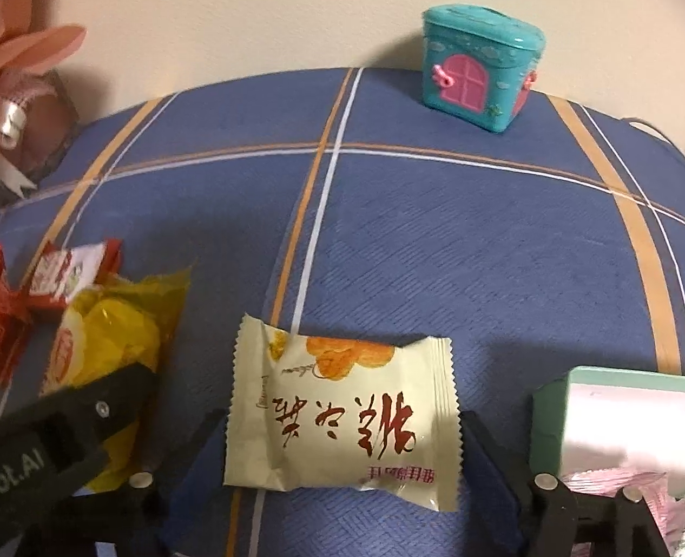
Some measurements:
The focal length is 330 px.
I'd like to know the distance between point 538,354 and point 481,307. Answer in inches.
1.3

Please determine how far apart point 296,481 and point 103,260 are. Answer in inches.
5.9

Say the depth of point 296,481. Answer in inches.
3.7

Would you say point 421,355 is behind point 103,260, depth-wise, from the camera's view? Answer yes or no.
no

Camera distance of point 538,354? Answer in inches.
4.9

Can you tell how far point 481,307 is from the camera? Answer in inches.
5.4

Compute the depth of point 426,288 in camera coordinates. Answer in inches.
5.7

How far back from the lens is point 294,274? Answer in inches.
6.1

